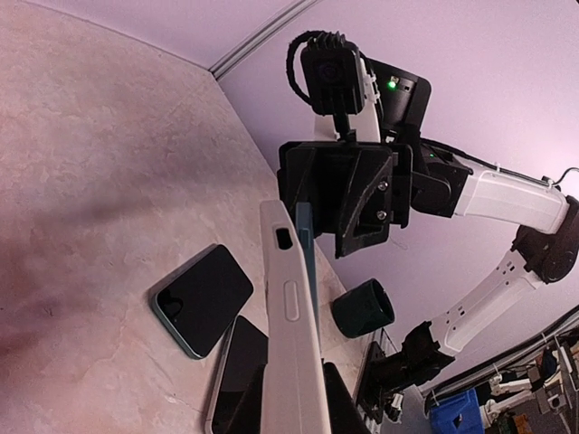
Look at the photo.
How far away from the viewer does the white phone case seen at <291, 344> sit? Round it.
~7 cm.

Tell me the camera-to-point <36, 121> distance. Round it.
~22 cm.

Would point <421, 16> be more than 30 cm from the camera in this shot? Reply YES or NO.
YES.

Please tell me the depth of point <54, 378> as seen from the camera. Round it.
~15 cm.

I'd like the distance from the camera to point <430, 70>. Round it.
~62 cm.

